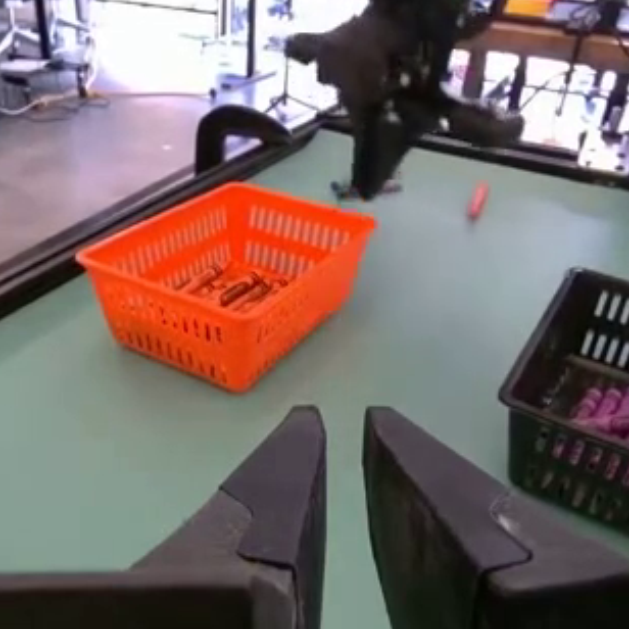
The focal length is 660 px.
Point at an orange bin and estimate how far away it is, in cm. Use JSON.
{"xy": [246, 227], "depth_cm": 47.3}
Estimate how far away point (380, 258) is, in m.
0.508
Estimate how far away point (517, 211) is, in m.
0.611
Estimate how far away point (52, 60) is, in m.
3.514
